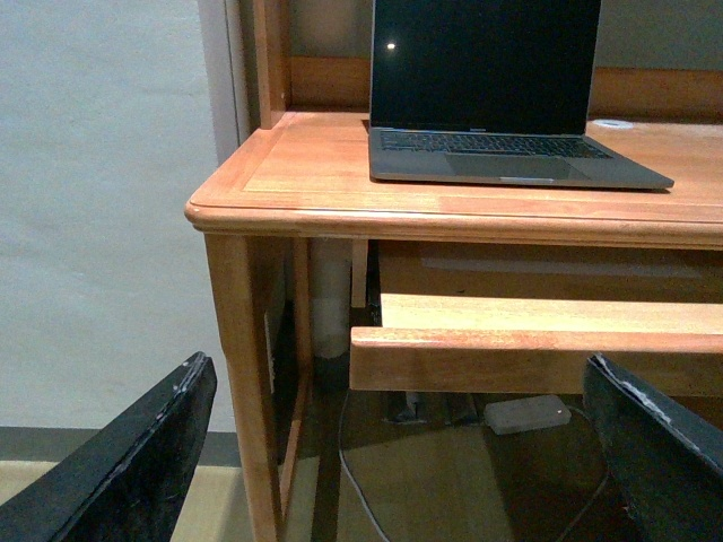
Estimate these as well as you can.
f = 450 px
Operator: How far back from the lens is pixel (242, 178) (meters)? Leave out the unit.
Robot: 0.442
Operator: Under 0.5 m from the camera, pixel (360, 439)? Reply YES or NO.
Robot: NO
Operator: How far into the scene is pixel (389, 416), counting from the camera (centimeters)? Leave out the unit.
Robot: 112.2
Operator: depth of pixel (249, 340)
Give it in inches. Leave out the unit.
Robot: 17.8
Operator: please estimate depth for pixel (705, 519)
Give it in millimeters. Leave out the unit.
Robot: 70
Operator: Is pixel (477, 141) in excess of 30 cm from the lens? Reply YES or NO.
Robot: YES
